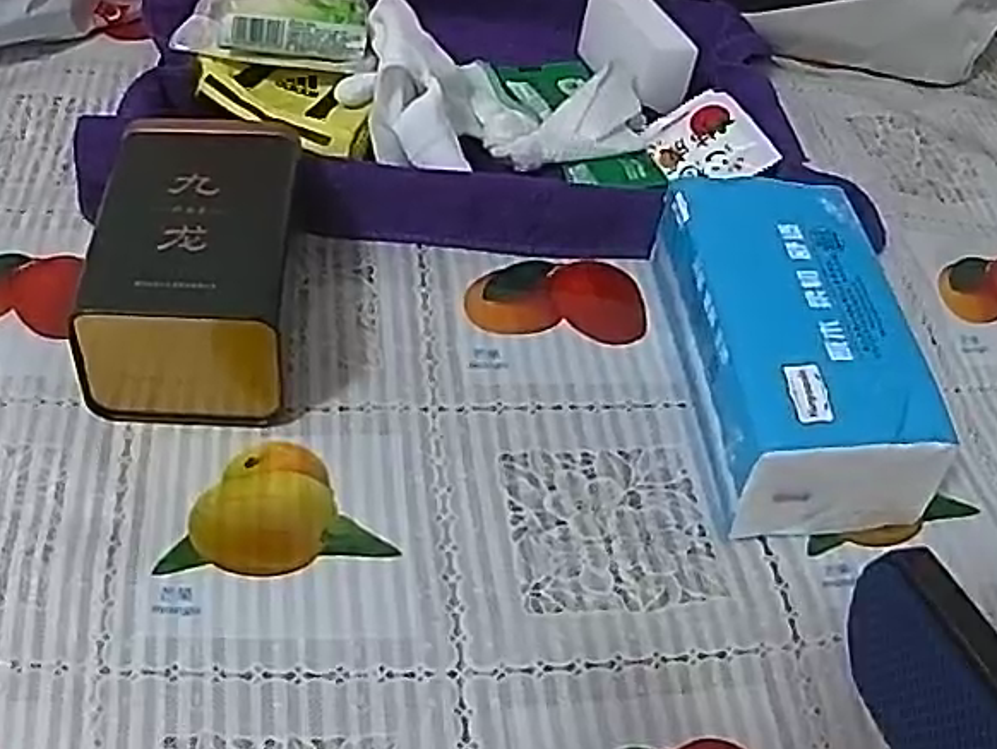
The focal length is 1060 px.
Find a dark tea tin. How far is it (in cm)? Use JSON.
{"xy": [194, 283], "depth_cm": 38.2}
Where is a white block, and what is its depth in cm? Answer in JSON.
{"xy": [631, 35], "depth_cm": 57.1}
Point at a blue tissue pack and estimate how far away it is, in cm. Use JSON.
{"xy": [811, 369], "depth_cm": 37.5}
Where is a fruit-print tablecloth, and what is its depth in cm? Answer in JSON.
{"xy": [331, 609], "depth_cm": 35.3}
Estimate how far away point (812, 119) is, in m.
0.606
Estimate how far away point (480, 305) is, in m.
0.471
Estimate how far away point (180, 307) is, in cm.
37.4
